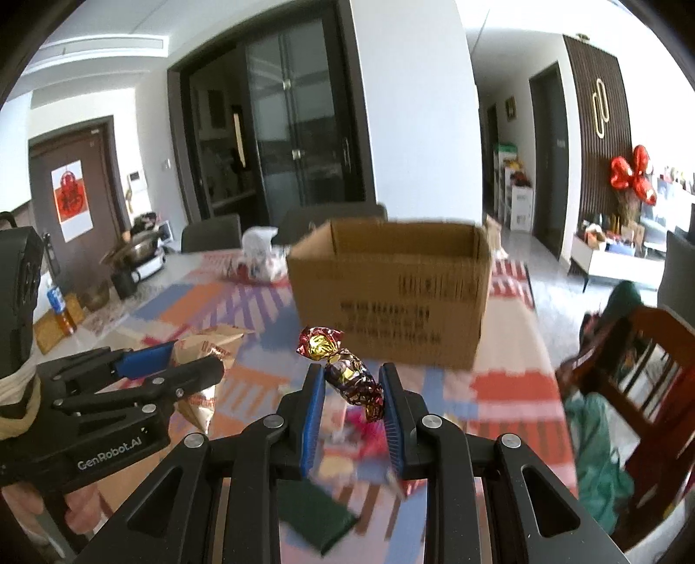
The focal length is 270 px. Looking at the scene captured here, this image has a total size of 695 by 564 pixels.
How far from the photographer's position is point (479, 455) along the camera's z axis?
0.207 feet

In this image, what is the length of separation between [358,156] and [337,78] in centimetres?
52.4

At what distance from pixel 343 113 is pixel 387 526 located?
167.3 cm

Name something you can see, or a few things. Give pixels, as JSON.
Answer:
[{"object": "shiny candy", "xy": [343, 373]}]

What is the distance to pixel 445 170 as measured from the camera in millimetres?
1222

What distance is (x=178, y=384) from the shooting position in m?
0.106

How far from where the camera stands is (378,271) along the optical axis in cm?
26.8

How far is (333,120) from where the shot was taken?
1318 mm

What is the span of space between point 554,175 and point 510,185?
2.504 ft

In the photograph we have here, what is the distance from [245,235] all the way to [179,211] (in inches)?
68.90

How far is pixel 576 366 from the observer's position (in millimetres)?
307

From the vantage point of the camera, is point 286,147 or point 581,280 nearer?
point 286,147

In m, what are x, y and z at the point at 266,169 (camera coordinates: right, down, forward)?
(-0.571, -0.867, 1.585)

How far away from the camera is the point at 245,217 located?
8.299 feet

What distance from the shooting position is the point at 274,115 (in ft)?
4.486

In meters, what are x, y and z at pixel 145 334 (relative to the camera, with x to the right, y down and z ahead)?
(-0.458, 0.079, 0.461)

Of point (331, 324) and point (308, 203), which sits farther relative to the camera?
point (308, 203)

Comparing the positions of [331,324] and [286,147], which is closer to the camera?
[331,324]
